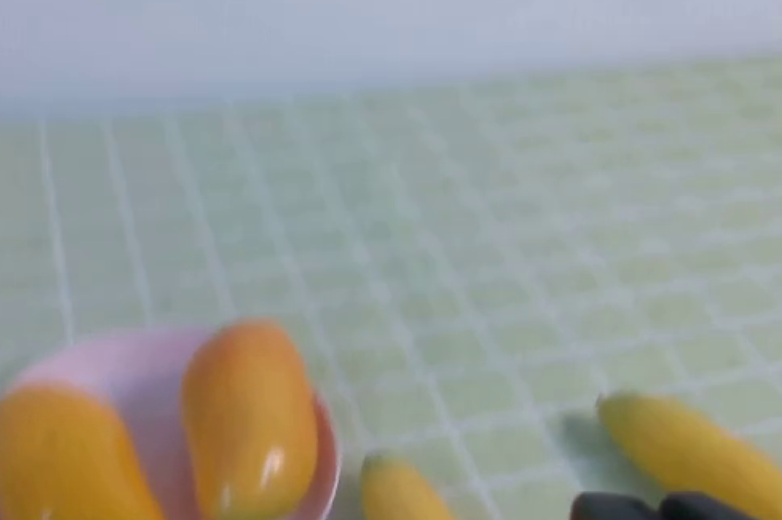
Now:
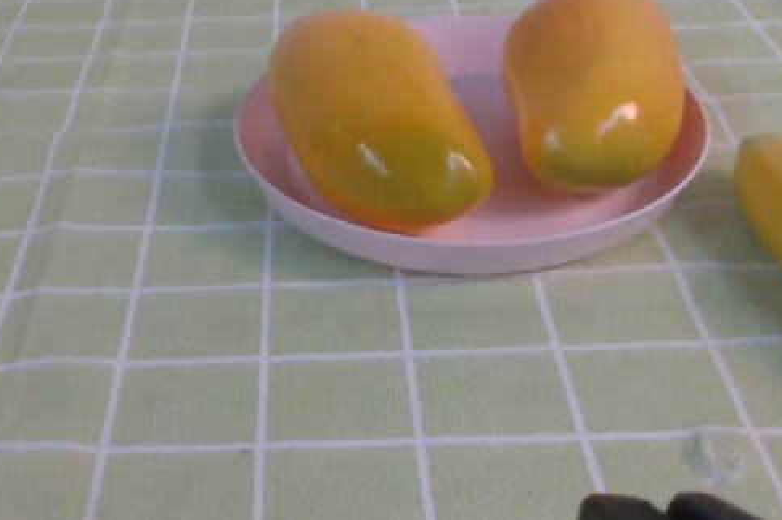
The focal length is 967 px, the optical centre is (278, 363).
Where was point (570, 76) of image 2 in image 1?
[227, 447]
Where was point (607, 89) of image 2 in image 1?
[256, 453]
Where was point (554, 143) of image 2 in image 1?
[222, 502]
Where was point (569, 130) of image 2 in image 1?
[232, 490]
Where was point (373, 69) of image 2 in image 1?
[66, 470]
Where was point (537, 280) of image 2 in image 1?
out of view
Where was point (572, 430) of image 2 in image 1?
out of view
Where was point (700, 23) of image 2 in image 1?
[341, 298]
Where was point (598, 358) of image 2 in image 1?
out of view
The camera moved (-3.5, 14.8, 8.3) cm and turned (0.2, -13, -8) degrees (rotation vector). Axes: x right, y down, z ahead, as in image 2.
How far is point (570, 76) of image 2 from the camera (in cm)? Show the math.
Same point in image 1: (227, 447)
Lens distortion: small
With the camera's turn undone = (227, 447) rotated by (-0.2, 13, 8) degrees = (436, 459)
Disparity in y = 459 − 76 = 383 px
Pixels from centre = 459 − 363 = 96 px
Depth = (focal length × move down − pixels from centre × move ahead) / disparity = (967 × 14.8 − 96 × 8.3) / 383 = (14311.6 − 796.8) / 383 = 13514.8 / 383 = 35.3 cm
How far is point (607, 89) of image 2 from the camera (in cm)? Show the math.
Same point in image 1: (256, 453)
Lens distortion: small
With the camera's turn undone = (256, 453) rotated by (-0.2, 13, 8) degrees = (465, 470)
Disparity in y = 470 − 89 = 381 px
Pixels from centre = 470 − 363 = 107 px
Depth = (focal length × move down − pixels from centre × move ahead) / disparity = (967 × 14.8 − 107 × 8.3) / 381 = (14311.6 − 888.1) / 381 = 13423.5 / 381 = 35.2 cm
